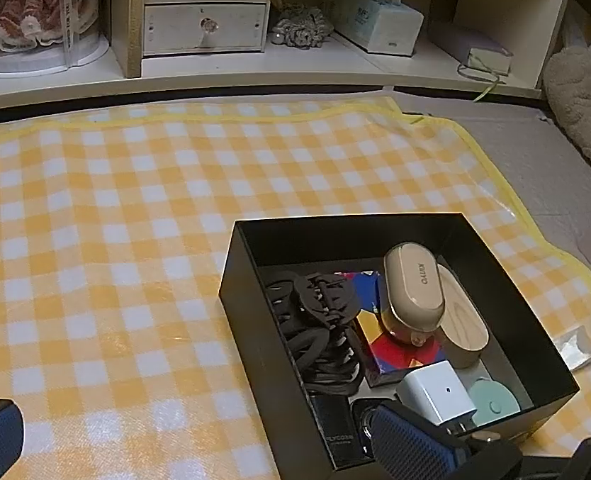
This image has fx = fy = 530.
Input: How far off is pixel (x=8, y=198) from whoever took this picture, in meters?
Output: 0.383 meters
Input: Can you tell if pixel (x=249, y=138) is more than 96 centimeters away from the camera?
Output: Nope
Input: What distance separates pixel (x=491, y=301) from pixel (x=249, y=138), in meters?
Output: 0.276 meters
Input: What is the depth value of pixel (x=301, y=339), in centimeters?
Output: 32.6 centimeters
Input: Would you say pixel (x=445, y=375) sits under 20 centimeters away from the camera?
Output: Nope
